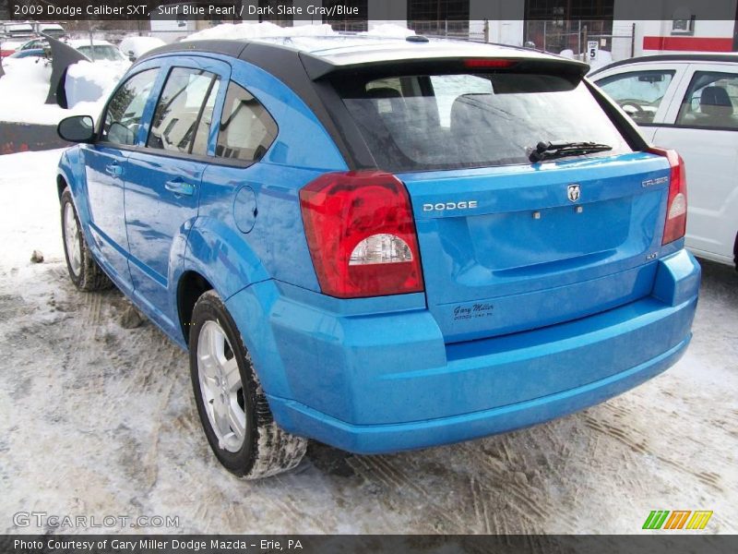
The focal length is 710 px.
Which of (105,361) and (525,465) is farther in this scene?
(105,361)

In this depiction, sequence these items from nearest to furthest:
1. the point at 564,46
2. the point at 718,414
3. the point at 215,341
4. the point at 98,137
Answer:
the point at 215,341, the point at 718,414, the point at 98,137, the point at 564,46

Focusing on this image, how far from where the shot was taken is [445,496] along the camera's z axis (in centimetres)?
281

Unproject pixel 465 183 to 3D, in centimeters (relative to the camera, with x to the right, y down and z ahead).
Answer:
(31, -30, 229)

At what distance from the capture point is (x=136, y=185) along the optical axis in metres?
3.53

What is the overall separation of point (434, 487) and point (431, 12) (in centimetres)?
3301

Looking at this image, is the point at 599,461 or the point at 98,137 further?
the point at 98,137

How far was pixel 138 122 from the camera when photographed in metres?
3.72

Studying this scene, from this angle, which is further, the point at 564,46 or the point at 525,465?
the point at 564,46

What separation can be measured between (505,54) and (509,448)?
1681 mm

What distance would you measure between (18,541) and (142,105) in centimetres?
224

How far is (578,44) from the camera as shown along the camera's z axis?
2686cm

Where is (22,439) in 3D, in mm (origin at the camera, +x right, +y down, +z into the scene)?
(-1562, 734, 3180)

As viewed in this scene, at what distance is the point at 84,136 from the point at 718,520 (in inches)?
150

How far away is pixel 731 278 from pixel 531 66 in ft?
11.8

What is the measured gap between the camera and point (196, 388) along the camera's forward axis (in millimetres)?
3115

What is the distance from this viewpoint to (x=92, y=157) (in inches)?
168

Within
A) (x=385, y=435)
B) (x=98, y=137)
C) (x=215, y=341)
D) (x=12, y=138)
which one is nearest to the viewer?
(x=385, y=435)

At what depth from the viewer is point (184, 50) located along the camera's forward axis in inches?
134

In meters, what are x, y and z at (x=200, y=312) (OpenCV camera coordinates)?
(-0.69, 0.14, 2.88)

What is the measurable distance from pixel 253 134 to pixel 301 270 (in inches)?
26.4

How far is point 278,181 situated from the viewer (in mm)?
2418

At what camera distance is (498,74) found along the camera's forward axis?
2.74 meters
